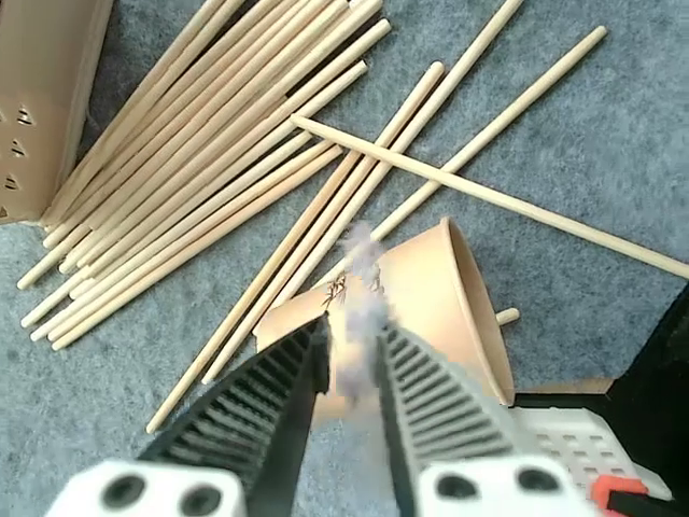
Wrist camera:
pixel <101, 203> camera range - 25.1 cm.
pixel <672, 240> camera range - 20.4 cm.
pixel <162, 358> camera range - 26.4 cm.
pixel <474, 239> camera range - 22.0 cm.
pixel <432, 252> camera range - 17.1 cm.
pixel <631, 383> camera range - 21.6 cm.
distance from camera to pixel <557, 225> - 20.5 cm.
